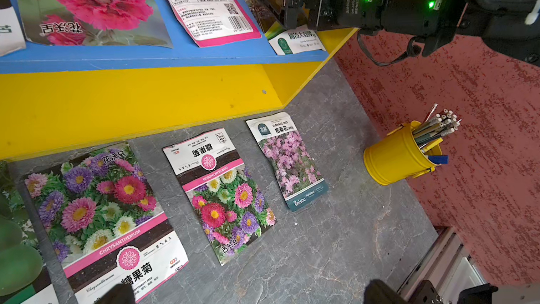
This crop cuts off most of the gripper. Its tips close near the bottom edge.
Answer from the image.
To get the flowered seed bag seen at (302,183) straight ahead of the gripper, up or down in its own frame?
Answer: down
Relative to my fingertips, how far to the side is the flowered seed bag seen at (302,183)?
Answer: right: 9.7 cm
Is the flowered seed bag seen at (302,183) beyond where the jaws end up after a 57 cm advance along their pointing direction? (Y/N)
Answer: N
